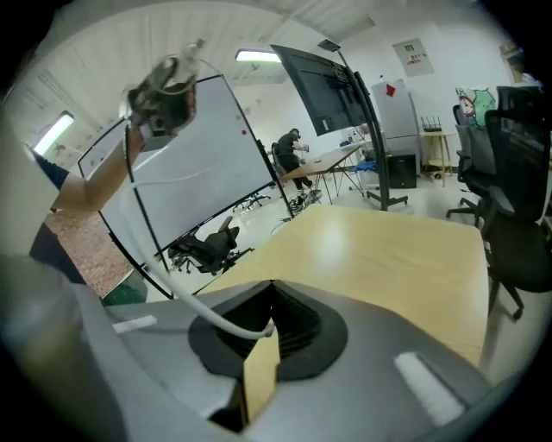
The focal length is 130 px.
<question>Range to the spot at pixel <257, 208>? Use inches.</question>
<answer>Its depth is about 128.5 in.</answer>
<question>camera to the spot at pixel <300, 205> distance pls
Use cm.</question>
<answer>About 222.7 cm.</answer>
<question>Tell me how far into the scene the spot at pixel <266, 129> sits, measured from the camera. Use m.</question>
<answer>Approximately 3.830 m.</answer>
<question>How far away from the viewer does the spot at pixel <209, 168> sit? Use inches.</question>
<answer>It's roughly 29.6 in from the lens.</answer>
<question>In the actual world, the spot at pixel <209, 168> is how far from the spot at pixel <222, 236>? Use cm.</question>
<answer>78.5 cm or so.</answer>
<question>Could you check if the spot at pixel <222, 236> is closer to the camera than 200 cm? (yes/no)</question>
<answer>Yes</answer>
